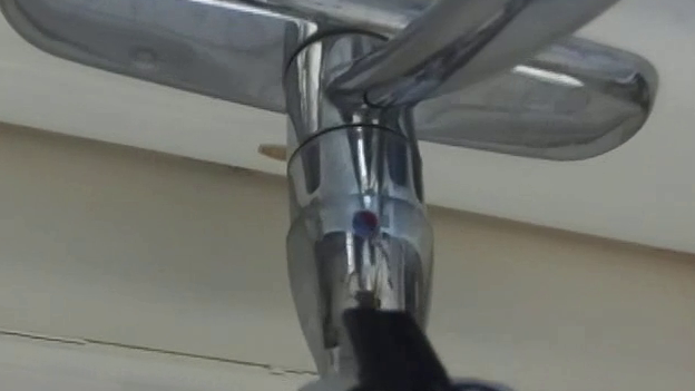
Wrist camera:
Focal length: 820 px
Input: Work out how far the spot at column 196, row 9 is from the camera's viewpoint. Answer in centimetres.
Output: 28.6 centimetres
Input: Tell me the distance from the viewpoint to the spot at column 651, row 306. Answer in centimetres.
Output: 43.9 centimetres
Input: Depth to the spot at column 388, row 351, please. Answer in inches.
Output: 5.8 inches
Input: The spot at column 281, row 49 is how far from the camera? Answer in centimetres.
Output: 30.0 centimetres
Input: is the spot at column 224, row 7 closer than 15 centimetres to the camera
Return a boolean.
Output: false
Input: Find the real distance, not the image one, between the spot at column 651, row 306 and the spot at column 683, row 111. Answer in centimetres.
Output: 12.8 centimetres
